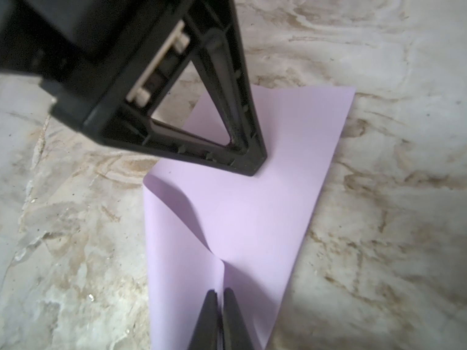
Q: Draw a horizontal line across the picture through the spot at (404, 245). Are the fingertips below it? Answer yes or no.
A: yes
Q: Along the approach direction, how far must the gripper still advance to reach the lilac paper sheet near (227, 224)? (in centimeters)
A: 3.2 cm
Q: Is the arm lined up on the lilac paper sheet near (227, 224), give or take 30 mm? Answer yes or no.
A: yes
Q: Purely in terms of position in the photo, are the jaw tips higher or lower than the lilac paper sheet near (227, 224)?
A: lower
